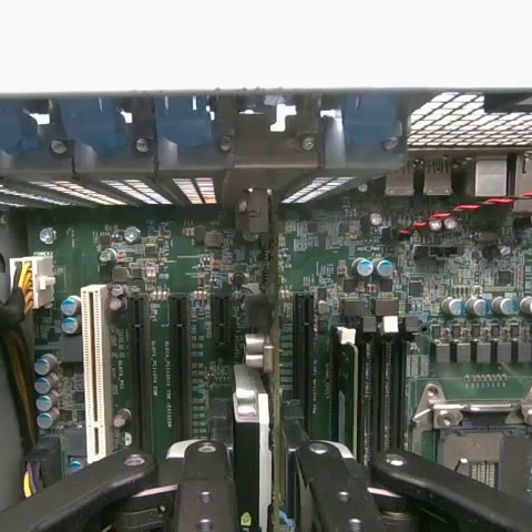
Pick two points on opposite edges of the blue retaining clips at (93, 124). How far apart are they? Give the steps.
Physical span ≈ 1.3 cm
Edges: (64, 126), (125, 122)
Span in the image = √((125 − 64)² + (126 − 122)²) = 61 px
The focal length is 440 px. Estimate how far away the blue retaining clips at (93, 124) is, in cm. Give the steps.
Distance from the camera = focal length × physical span / span in the image = 440 × 1.3 / 61 = 9.4 cm
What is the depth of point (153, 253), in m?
0.22
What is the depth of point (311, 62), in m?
0.07
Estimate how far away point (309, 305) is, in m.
0.21
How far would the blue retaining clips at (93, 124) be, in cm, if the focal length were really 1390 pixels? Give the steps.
Distance from the camera = focal length × physical span / span in the image = 1390 × 1.3 / 61 = 29.6 cm
